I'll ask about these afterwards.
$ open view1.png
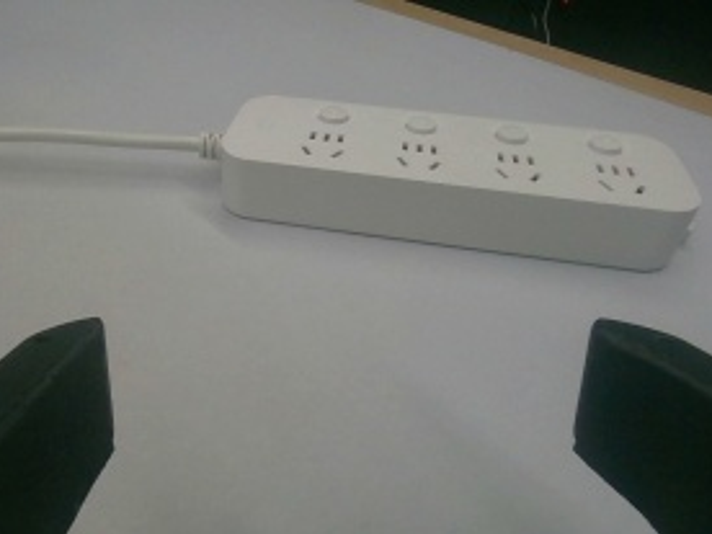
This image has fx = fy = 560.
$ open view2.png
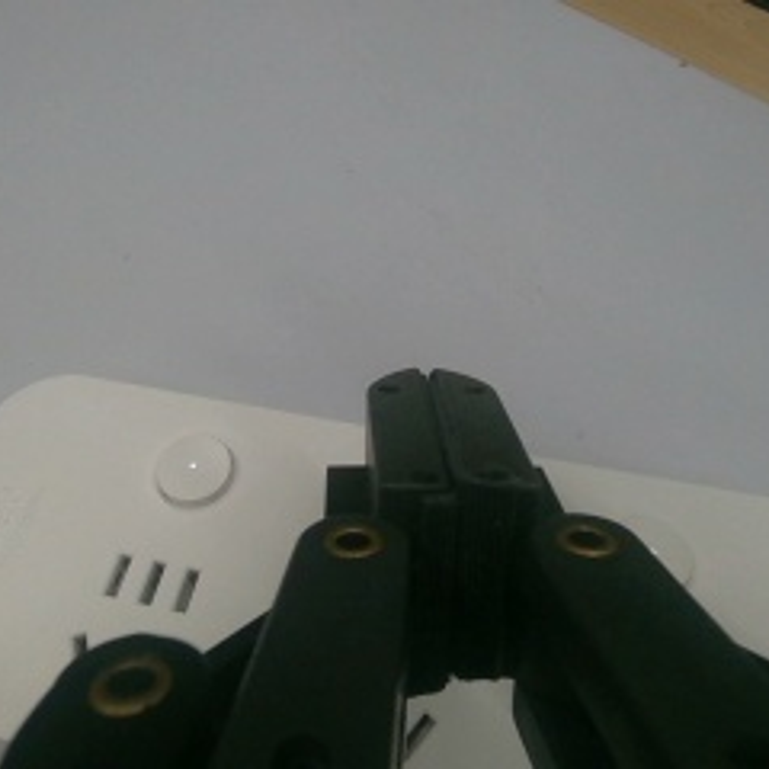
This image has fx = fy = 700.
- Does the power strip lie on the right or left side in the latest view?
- left
